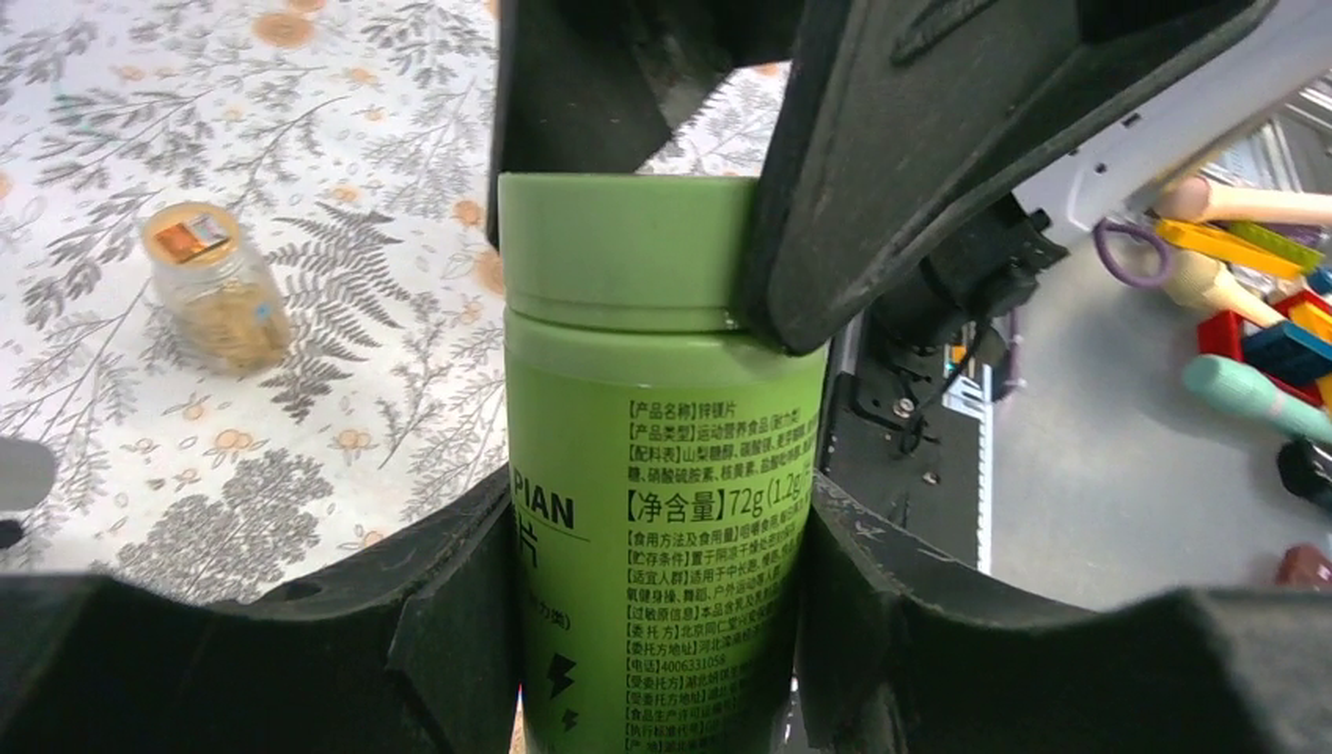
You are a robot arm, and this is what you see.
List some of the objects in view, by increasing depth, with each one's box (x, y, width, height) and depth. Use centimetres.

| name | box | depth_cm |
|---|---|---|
| clear plastic jar | [141, 203, 151, 172] | 32.7 |
| blue toy block | [1241, 322, 91, 64] | 58.8 |
| red toy block | [1197, 292, 135, 115] | 62.4 |
| beige plastic toy | [1162, 250, 123, 78] | 62.5 |
| yellow plastic toy | [1156, 220, 146, 60] | 65.2 |
| beige plastic toy | [1155, 176, 177, 49] | 69.1 |

